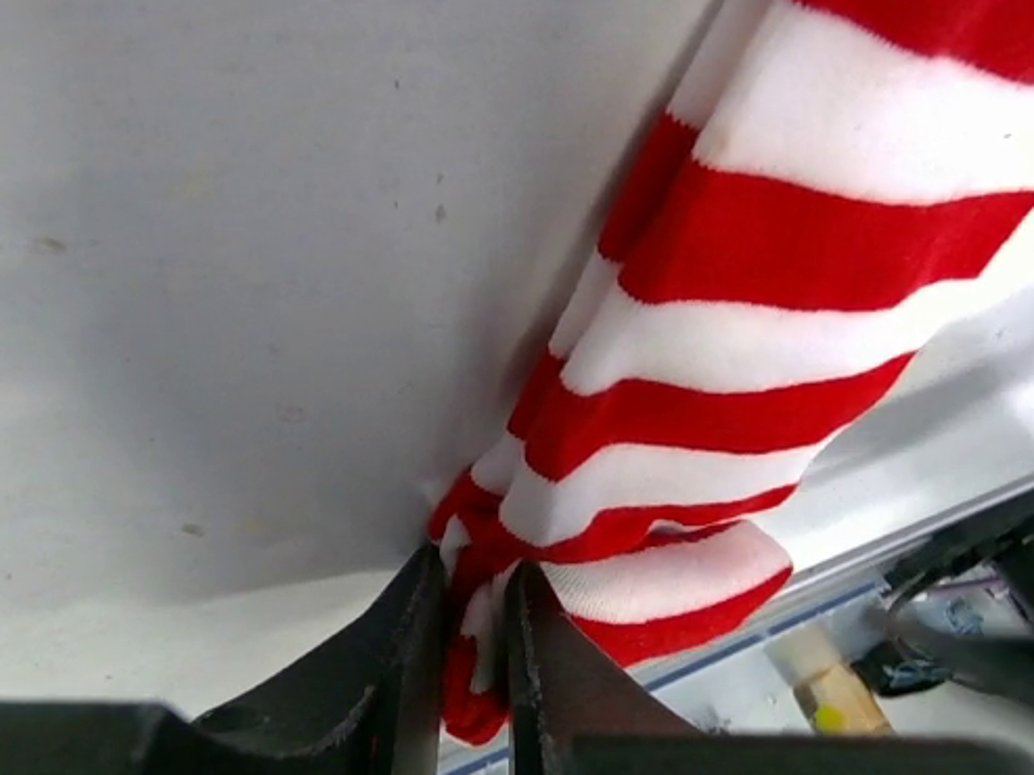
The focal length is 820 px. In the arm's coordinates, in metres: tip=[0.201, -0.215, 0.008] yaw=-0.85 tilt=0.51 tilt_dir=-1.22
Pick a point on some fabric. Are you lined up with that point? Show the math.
Fabric: at (871, 120)
Where the gripper would land: (464, 541)
Error right in the picture ≈ 0.047 m
Error up in the picture ≈ 0.082 m
Picture right, in the arm's axes = (cos(yaw), sin(yaw)) = (cos(-0.85), sin(-0.85)) = (0.660, -0.751)
Picture up, in the arm's axes = (-sin(yaw), cos(yaw)) = (0.751, 0.660)
Move = error right × picture right + error up × picture up = 0.047 × (0.660, -0.751) + 0.082 × (0.751, 0.660) = (0.093, 0.019) m
Goal = tip + move = (0.201, -0.215) + (0.093, 0.019) = (0.294, -0.196) m
Distance to move = √(0.093² + 0.019²) = 0.095 m
Lined up (within 0.02 m)? 0.095 ≥ 0.02, so no
